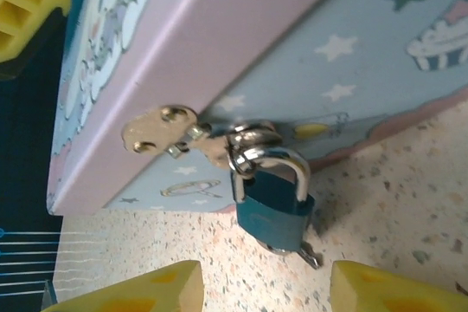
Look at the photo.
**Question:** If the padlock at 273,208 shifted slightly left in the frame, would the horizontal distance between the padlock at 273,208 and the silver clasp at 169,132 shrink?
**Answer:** Yes

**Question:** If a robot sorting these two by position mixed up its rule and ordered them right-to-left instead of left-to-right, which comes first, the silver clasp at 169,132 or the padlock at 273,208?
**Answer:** The padlock

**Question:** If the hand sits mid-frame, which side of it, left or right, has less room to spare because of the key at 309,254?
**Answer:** Right

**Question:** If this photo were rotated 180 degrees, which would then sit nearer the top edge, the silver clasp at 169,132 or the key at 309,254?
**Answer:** The key

